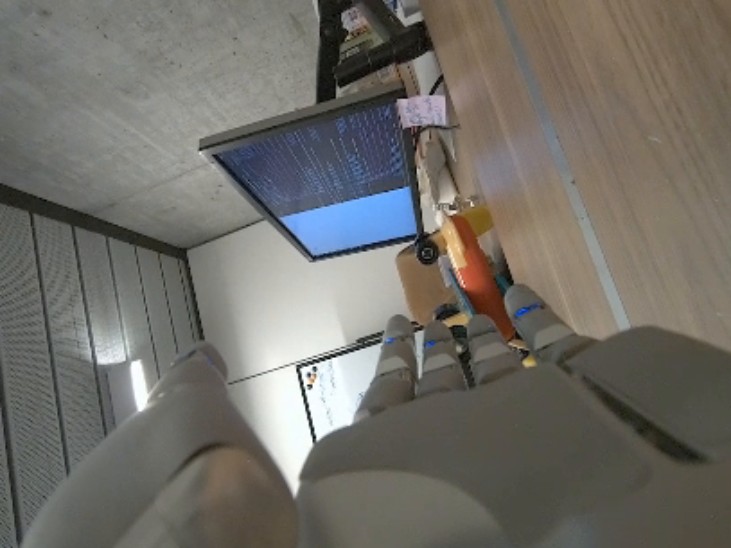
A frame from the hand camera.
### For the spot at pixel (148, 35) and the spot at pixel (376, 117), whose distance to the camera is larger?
The spot at pixel (148, 35) is farther.

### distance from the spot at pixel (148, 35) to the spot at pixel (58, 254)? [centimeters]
That's roughly 101 cm.

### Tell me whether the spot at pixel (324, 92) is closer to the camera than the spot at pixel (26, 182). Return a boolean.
true

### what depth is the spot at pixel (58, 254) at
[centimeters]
It's about 162 cm away.

